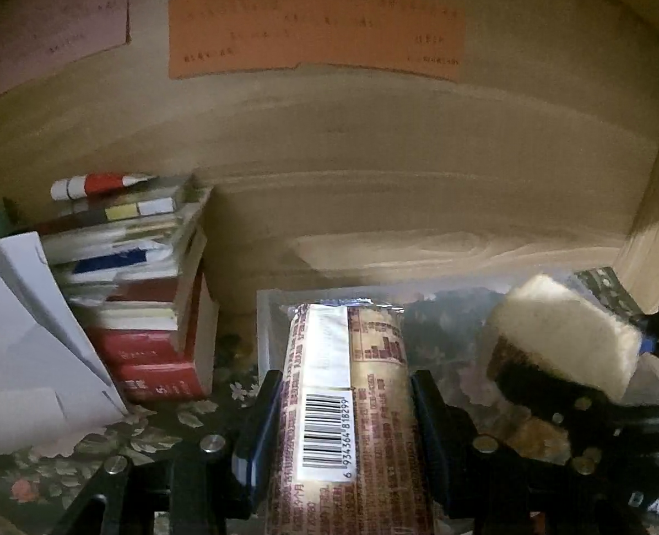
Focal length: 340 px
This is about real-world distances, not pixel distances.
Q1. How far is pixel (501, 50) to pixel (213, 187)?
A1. 24.7 cm

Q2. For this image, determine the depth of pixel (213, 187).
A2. 23.9 cm

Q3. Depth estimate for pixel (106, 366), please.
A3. 17.7 cm

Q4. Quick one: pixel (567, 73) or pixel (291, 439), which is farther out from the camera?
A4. pixel (567, 73)

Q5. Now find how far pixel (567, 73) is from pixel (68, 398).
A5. 45.8 cm

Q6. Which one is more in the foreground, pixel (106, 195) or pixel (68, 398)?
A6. pixel (68, 398)

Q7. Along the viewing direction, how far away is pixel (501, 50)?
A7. 20.0 cm

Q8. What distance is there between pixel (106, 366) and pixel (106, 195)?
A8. 11.5 cm

